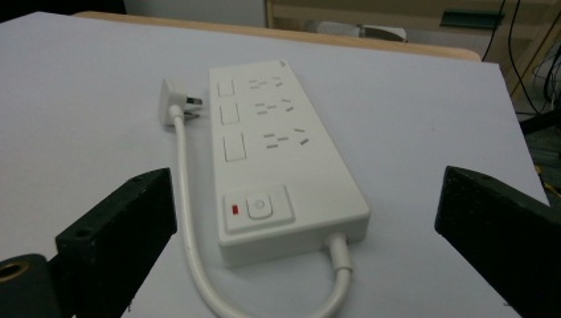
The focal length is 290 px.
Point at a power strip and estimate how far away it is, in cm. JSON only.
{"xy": [285, 159], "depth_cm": 19.4}
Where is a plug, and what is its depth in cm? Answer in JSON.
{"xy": [172, 101], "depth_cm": 24.9}
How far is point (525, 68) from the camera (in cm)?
118.6
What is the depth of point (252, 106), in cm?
24.4
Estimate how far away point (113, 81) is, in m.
0.344
